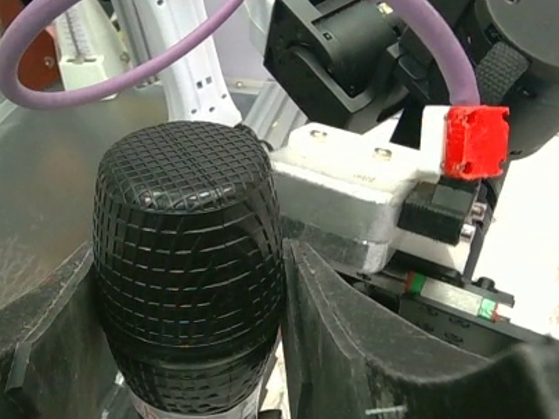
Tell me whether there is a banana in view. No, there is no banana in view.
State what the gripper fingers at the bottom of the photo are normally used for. They are normally used for grasping and holding objects.
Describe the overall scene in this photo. A black, rounded object with a textured grid surface is held between dark gripper fingers in the foreground. Behind it are robot parts, including black mechanical pieces, a white and silver block with a bright red end, and a purple cable or tube. The background has a grey surface and some white structures.
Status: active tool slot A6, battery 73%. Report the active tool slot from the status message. Slot A6
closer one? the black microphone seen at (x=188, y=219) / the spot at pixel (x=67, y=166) the black microphone seen at (x=188, y=219)
